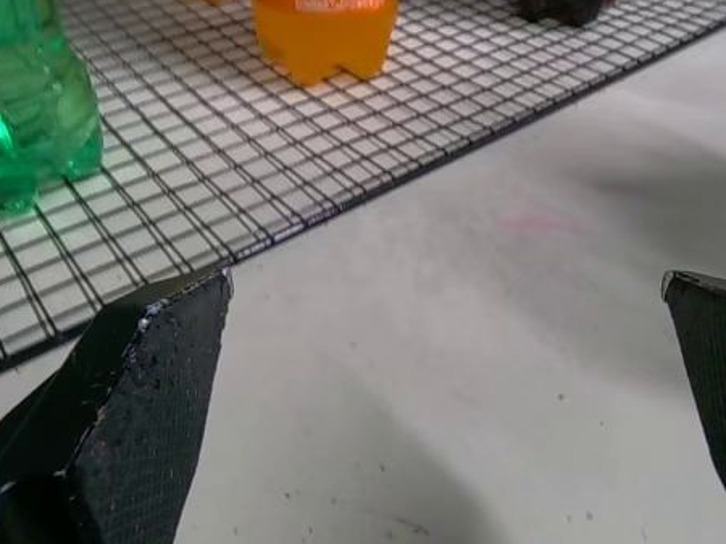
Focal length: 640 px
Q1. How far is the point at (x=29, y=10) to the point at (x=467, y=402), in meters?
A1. 0.160

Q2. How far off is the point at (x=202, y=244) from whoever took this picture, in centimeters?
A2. 19.6

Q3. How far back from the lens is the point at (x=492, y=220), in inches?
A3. 8.0

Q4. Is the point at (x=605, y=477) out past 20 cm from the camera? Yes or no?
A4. No

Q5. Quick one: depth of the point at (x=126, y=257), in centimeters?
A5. 19.3

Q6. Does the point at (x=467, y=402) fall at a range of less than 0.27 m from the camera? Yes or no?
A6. Yes

